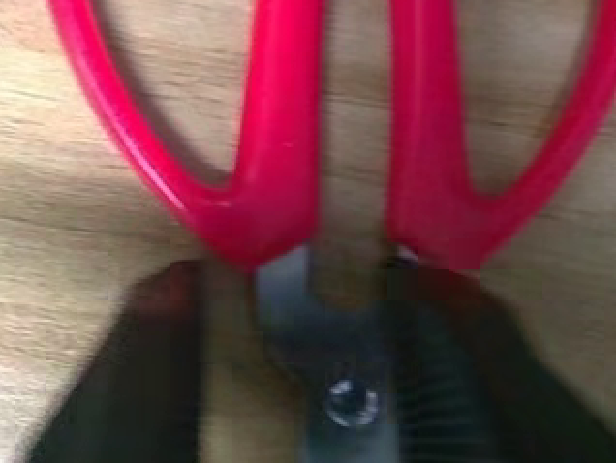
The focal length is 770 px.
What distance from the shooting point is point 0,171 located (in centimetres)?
9.7

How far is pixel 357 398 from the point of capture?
10.4 centimetres

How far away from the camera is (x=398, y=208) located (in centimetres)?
10.8

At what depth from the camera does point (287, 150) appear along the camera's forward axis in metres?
0.103

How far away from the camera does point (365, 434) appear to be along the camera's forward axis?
10.3cm

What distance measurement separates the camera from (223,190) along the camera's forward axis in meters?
0.103

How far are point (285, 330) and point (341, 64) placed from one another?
37 millimetres

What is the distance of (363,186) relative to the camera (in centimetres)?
10.7

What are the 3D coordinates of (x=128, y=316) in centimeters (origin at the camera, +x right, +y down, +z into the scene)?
(-2.1, 1.0, 8.7)

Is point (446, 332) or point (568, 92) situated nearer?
point (446, 332)

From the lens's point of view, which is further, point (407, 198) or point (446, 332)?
point (407, 198)

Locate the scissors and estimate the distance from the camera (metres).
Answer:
(339, 33), 0.106 metres

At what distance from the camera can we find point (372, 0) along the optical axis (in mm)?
107

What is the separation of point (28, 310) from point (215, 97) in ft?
0.125

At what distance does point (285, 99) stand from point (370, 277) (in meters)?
0.029

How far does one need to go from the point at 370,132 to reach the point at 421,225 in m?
0.015

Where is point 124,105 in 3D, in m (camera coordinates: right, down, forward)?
(-0.023, -0.016, 0.095)
